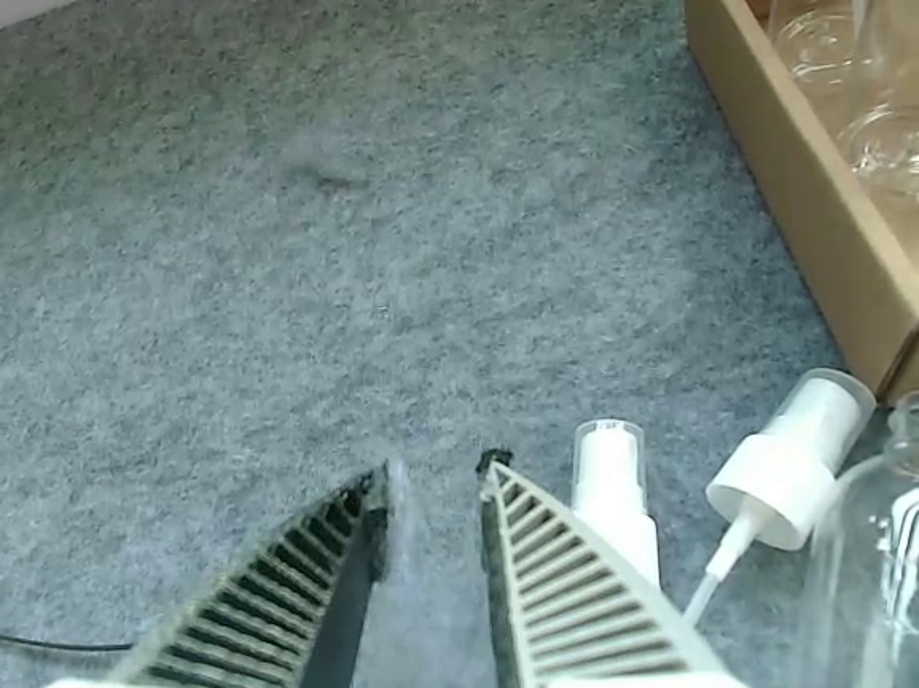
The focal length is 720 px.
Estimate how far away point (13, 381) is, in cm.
27.7
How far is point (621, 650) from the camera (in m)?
0.087
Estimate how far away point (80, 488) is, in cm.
24.3
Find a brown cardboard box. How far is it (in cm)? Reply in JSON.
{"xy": [857, 266], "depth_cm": 16.4}
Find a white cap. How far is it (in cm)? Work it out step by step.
Position in the image: (771, 489)
Opposite edges: (711, 574), (856, 381)
Size in the image = √((856 − 711)² + (574 − 381)²) = 241 px
Actual size ≈ 5.8 cm
Depth = focal length × actual size ÷ size in the image = 720 × 5.8 ÷ 241 = 17.3 cm
